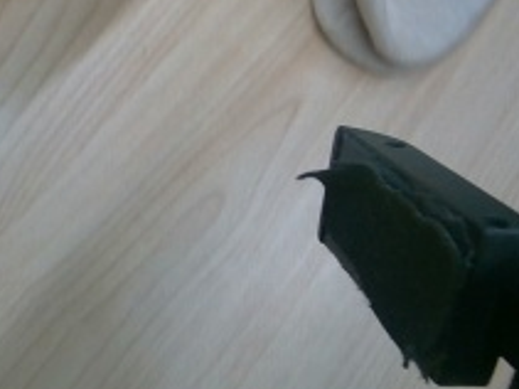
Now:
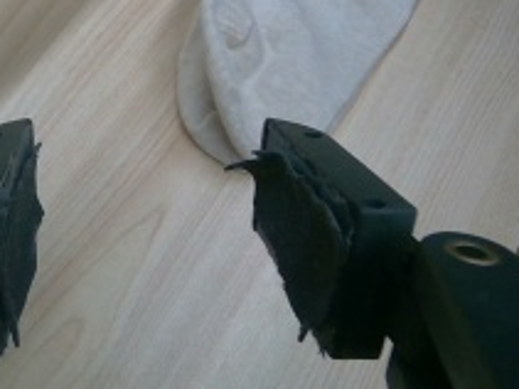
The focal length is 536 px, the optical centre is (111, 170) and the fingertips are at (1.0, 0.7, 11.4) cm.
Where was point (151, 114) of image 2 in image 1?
[286, 13]
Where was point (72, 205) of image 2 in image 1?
[214, 91]
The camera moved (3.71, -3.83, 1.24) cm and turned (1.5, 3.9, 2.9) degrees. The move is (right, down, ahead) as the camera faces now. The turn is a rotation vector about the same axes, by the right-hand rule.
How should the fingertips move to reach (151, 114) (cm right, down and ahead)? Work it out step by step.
Same point in image 1: (286, 13)
Lens distortion: small
Without the rotation = (286, 13) rotated by (-1.5, -3.9, -2.9) degrees = (238, 23)
Parallax in y = 23 - 114 = -91 px
Pixels from centre = 23 - 170 = -147 px
Depth = (focal length * move down - pixels from centre * move ahead) / parallax = (536 * (-3.83) - (-147) * 1.24) / (-91) = (-2052.88 - (-182.28)) / (-91) = -1870.6 / (-91) = 20.6 cm
Right of the camera = (x - centre x) * depth / focal length = (151 - 111) * 20.6 / 536 = 1.5 cm
Down from the camera = (y - centre y) * depth / focal length = (114 - 170) * 20.6 / 536 = -2.2 cm
Offset = (right, down, depth) - fingertips = (1.5, -2.2, 20.6) - (1.0, 0.7, 11.4) = (0.5, -2.9, 9.2) cm
Between the fingers? no
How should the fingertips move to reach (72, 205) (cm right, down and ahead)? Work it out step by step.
Same point in image 1: (214, 91)
Lens distortion: small
Without the rotation = (214, 91) rotated by (-1.5, -3.9, -2.9) degrees = (173, 102)
Parallax in y = 102 - 205 = -103 px
Pixels from centre = 102 - 170 = -68 px
Depth = (focal length * move down - pixels from centre * move ahead) / parallax = (536 * (-3.83) - (-68) * 1.24) / (-103) = (-2052.88 - (-84.32)) / (-103) = -1968.56 / (-103) = 19.1 cm
Right of the camera = (x - centre x) * depth / focal length = (72 - 111) * 19.1 / 536 = -1.4 cm
Down from the camera = (y - centre y) * depth / focal length = (205 - 170) * 19.1 / 536 = 1.2 cm
Offset = (right, down, depth) - fingertips = (-1.4, 1.2, 19.1) - (1.0, 0.7, 11.4) = (-2.4, 0.5, 7.7) cm
Between the fingers? no
